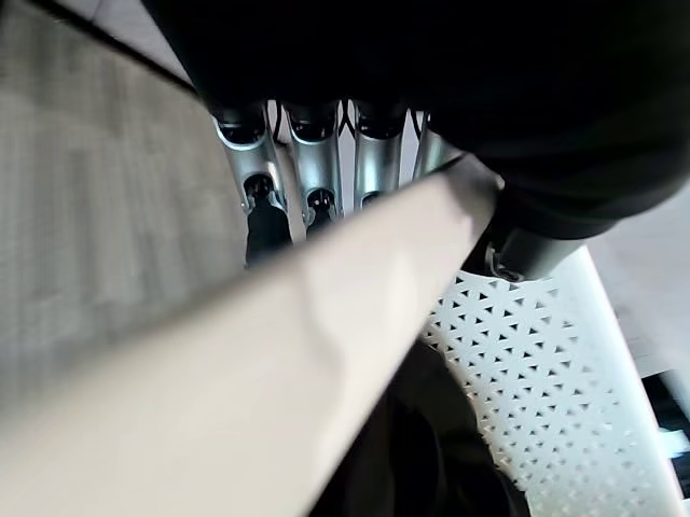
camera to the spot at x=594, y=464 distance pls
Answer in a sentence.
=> The z-distance from the camera to the spot at x=594, y=464 is 21.4cm.
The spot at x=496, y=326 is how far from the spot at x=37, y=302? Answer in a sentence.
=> From the spot at x=37, y=302 to the spot at x=496, y=326 it is 75.5cm.
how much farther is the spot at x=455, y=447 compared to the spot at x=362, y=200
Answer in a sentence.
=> From the viewpoint, the spot at x=455, y=447 is farther than the spot at x=362, y=200 by approximately 9.0cm.
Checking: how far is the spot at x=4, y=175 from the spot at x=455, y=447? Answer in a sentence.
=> A straight line from the spot at x=4, y=175 to the spot at x=455, y=447 would be 91.6cm long.
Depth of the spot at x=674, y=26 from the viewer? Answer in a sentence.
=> From where the picture was taken, the spot at x=674, y=26 is about 4.2cm away.
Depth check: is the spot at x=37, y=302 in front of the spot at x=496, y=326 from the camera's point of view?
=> no
